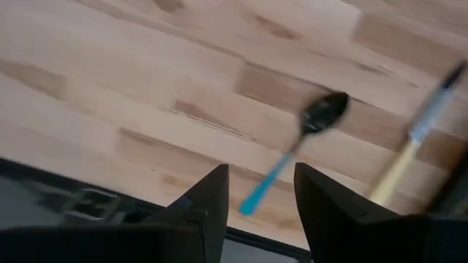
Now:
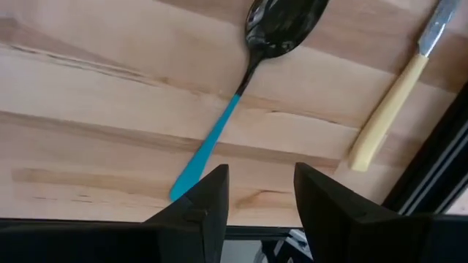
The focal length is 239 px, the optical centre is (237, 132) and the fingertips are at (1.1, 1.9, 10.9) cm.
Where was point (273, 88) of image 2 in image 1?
[313, 151]
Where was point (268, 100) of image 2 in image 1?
[309, 157]
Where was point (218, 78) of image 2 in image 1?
[282, 141]
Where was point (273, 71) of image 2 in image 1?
[315, 141]
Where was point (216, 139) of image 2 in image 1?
[274, 176]
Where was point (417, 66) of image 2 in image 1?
[410, 148]
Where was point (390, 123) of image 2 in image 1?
[394, 184]
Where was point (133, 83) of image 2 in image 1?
[237, 139]
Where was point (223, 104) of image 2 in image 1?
[282, 156]
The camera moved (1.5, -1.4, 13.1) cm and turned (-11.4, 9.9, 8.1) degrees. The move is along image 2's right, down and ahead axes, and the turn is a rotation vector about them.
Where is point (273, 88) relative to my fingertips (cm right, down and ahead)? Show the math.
Same point in image 1: (313, 151)
Lens distortion: small
With the camera's turn undone = (313, 151) rotated by (11.4, -9.9, -8.1) degrees = (268, 96)
Parallax in y = 96 − 88 = 8 px, too small to triangulate
Depth ≈ 18.0 cm
Right of the camera = (x − centre x) × depth / focal length = (273 − 237) × 18.0 / 239 = 2.7 cm
Down from the camera = (y − centre y) × depth / focal length = (88 − 132) × 18.0 / 239 = -3.3 cm
From the fingertips = (right, down, depth) − fingertips = (2.7, -3.3, 18.0) − (1.1, 1.9, 10.9) = (1.6, -5.2, 7.1) cm
Between the fingers? no
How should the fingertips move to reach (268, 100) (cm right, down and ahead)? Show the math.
Same point in image 1: (309, 157)
Lens distortion: small
With the camera's turn undone = (309, 157) rotated by (11.4, -9.9, -8.1) degrees = (265, 102)
Parallax in x = 265 − 268 = -3 px, too small to triangulate
Depth ≈ 18.3 cm
Right of the camera = (x − centre x) × depth / focal length = (268 − 237) × 18.3 / 239 = 2.4 cm
Down from the camera = (y − centre y) × depth / focal length = (100 − 132) × 18.3 / 239 = -2.5 cm
From the fingertips = (right, down, depth) − fingertips = (2.4, -2.5, 18.3) − (1.1, 1.9, 10.9) = (1.3, -4.4, 7.4) cm
Between the fingers? no
